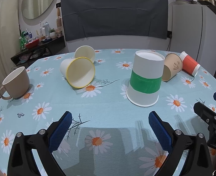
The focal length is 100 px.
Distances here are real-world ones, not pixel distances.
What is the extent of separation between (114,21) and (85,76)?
829mm

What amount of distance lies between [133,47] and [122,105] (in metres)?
0.94

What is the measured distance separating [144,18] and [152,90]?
970 mm

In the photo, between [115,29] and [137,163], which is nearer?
[137,163]

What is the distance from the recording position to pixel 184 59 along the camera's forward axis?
255 mm

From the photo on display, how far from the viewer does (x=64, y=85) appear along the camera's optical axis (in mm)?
238

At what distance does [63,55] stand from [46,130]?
0.48m

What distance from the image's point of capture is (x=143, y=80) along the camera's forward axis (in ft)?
0.49

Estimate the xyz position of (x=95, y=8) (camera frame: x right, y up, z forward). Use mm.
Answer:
(-125, 773, 684)

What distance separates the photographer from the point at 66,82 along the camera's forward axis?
24.9cm

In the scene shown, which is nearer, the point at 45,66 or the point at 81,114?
the point at 81,114

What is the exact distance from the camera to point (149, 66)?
13.5cm

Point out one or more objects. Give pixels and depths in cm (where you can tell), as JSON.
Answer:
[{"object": "yellow-rimmed cup", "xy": [79, 71], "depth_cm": 22.6}, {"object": "red-banded cup", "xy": [189, 64], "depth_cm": 24.0}, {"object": "green band", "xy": [145, 80]}, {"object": "cream cup", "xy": [85, 53], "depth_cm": 29.7}, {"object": "light blue daisy cloth", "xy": [110, 108], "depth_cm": 17.6}, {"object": "brown printed cup", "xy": [172, 67], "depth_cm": 20.5}]

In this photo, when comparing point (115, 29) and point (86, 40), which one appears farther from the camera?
point (86, 40)

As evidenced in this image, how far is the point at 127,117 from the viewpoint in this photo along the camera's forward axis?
0.16 metres

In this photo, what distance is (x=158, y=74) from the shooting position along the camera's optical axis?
14.1cm

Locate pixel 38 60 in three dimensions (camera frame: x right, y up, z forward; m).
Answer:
(-0.441, 0.170, 0.463)

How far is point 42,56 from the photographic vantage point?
2.381ft
